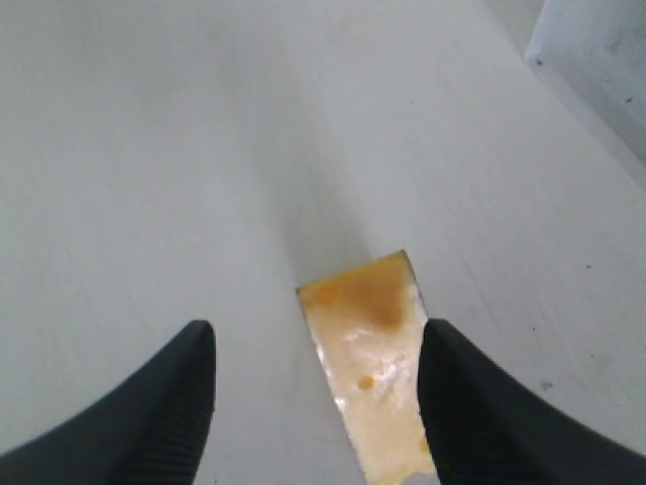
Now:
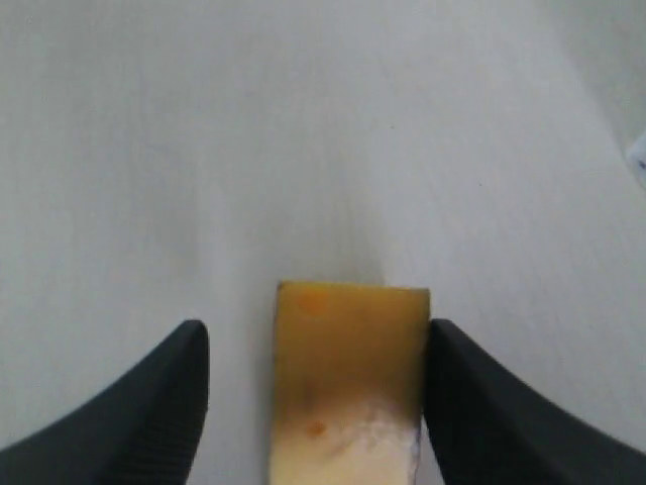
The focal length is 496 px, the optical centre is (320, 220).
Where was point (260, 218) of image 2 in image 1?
[248, 161]
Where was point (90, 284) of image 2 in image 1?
[134, 227]
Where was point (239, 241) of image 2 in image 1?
[235, 179]
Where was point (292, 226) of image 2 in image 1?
[272, 162]
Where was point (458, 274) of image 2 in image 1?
[401, 172]
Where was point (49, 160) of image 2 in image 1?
[86, 149]
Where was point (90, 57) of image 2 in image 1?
[99, 70]
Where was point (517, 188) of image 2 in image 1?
[440, 103]
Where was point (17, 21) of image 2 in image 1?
[39, 55]
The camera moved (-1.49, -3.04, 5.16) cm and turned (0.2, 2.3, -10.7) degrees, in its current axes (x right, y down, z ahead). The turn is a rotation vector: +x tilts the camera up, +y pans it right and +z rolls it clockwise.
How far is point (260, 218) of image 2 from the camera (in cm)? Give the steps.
Same point in image 1: (248, 161)
Lens distortion: small
With the camera's turn undone = (248, 161) rotated by (-0.2, -2.3, 10.7) degrees = (240, 148)
Parallax in y = 148 - 218 = -70 px
Pixels from centre = 148 - 220 = -72 px
Depth = (focal length * move down - pixels from centre * move ahead) / parallax = (496 * (-3.04) - (-72) * 5.16) / (-70) = (-1507.84 - (-371.52)) / (-70) = -1136.32 / (-70) = 16.2 cm
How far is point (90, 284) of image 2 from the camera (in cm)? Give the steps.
Same point in image 1: (134, 227)
Lens distortion: small
With the camera's turn undone = (134, 227) rotated by (-0.2, -2.3, 10.7) degrees = (113, 192)
Parallax in y = 192 - 284 = -92 px
Pixels from centre = 192 - 220 = -28 px
Depth = (focal length * move down - pixels from centre * move ahead) / parallax = (496 * (-3.04) - (-28) * 5.16) / (-92) = (-1507.84 - (-144.48)) / (-92) = -1363.36 / (-92) = 14.8 cm
